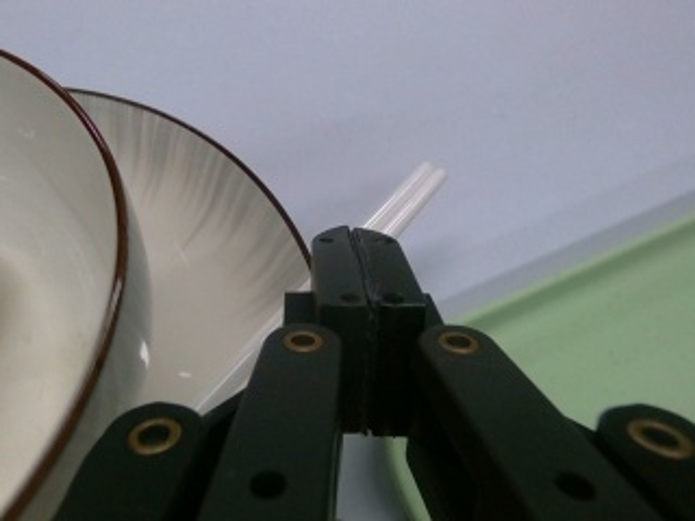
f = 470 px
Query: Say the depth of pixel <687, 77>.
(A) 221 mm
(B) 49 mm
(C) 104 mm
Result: A
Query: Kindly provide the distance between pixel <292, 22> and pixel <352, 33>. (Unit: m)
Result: 0.028 m
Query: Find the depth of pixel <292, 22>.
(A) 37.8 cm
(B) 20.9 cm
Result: B
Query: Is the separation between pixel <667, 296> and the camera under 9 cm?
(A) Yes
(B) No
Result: B
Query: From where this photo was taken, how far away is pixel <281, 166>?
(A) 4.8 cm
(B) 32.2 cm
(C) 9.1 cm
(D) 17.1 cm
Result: D
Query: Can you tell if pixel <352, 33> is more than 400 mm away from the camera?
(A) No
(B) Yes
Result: A
